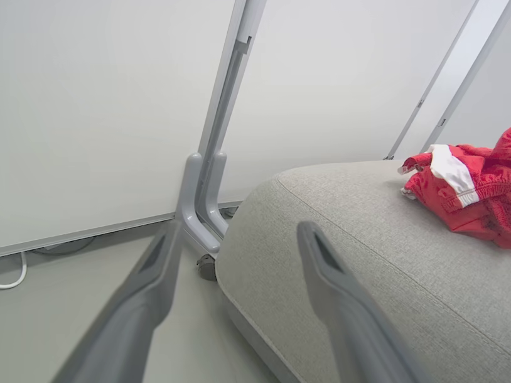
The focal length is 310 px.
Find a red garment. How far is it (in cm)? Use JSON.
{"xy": [491, 189], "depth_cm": 37.1}
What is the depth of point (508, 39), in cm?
107.9
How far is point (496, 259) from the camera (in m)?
0.38
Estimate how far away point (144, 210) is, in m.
0.69
